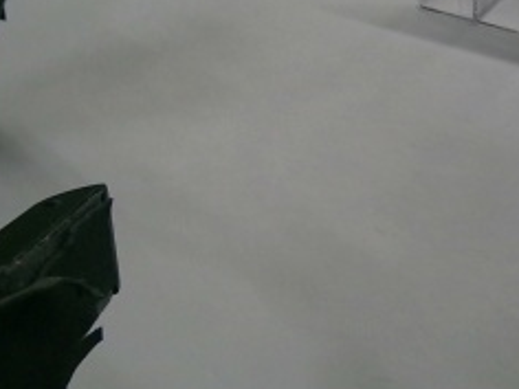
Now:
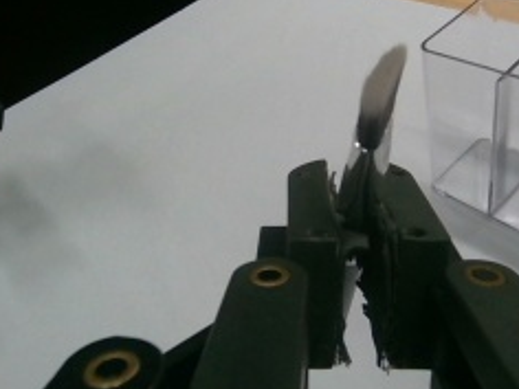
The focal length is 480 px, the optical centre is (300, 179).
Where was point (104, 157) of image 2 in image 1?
[90, 26]
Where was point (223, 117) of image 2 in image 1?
out of view
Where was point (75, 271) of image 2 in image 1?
[74, 118]
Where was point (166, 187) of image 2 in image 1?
[155, 42]
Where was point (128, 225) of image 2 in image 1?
[122, 76]
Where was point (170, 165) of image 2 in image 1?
[158, 24]
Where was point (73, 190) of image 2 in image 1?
[62, 56]
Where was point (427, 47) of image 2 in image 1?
out of view
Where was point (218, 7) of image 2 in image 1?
out of view
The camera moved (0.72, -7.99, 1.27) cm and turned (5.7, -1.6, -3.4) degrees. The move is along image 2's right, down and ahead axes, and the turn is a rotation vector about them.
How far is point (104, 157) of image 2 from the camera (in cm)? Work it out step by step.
Same point in image 1: (90, 26)
Lens distortion: small
Corrected for the turn = (90, 26) rotated by (-5.7, 1.6, 3.4) degrees = (119, 67)
Parallax in y = 67 − 157 = -90 px
Pixels from centre = 67 − 179 = -112 px
Depth = (focal length × move down − pixels from centre × move ahead) / parallax = (480 × (-7.99) − (-112) × 1.27) / (-90) = (-3835.2 − (-142.24)) / (-90) = -3692.96 / (-90) = 41.0 cm
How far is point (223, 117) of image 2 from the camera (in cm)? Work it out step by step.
Same point in image 1: out of view, so can't triangulate
Depth by eye ≈ 41.1 cm
